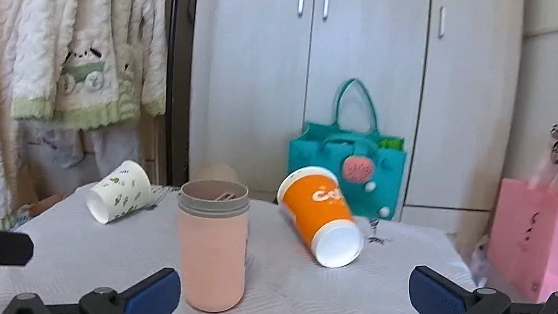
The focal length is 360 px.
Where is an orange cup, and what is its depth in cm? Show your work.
Location: (310, 196)
Opposite edges: (298, 232), (345, 201)
Apparent size = √((345 - 298)² + (232 - 201)²) = 56 px
Physical size ≈ 6.8 cm
Depth = focal length × physical size / apparent size = 360 × 6.8 / 56 = 43.7 cm
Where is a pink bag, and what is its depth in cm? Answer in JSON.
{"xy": [533, 226], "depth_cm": 75.2}
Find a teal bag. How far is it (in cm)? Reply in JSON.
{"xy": [366, 164], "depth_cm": 84.0}
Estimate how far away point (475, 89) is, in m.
0.976
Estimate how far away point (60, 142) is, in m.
1.136
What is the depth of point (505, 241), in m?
0.866
